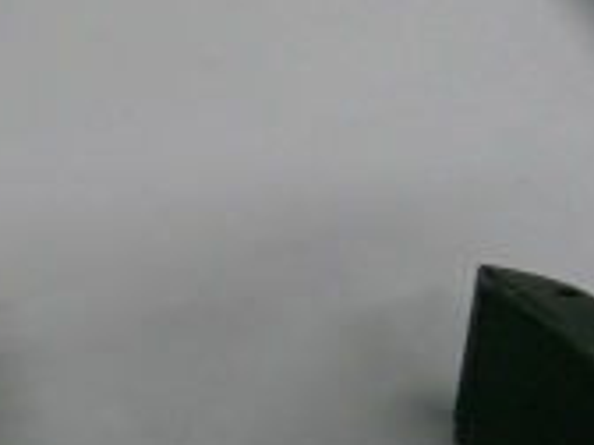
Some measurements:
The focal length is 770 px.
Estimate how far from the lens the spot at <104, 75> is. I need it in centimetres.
13.0
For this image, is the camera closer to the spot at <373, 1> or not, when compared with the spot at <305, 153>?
No
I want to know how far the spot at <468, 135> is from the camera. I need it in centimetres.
13.7
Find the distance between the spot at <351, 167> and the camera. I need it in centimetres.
12.8
